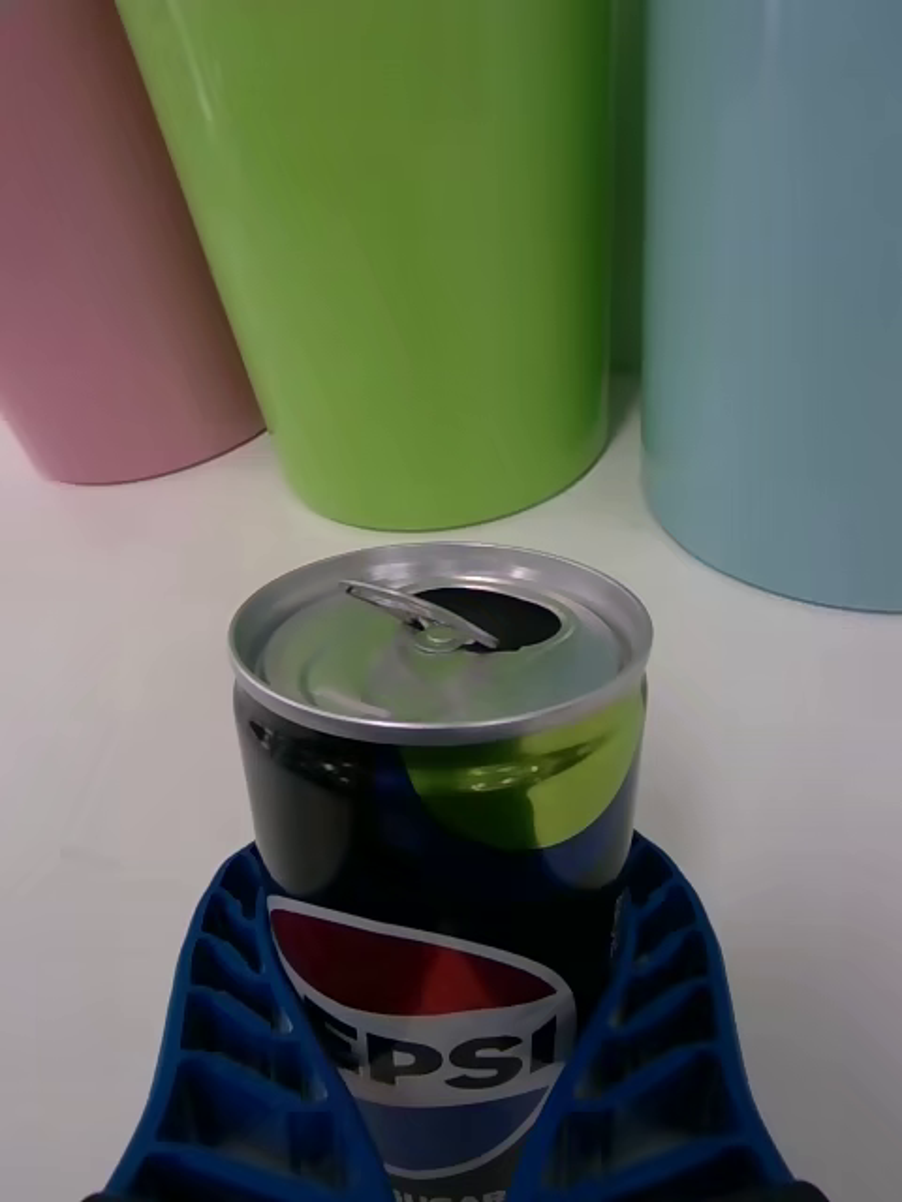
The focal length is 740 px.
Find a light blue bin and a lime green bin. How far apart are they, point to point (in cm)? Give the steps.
Light blue bin: pixel (775, 248), depth ≈ 17.5 cm
Lime green bin: pixel (412, 260), depth ≈ 21.8 cm
Offset in the image plane ≈ 9.0 cm
Depth offset = 21.8 - 17.5 = 4.3 cm
Distance = √(offset in the image plane² + depth offset²) = √(9.0² + 4.3²) = 10.0 cm
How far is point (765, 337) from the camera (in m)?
0.19
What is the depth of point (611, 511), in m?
0.28
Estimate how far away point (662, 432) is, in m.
0.24
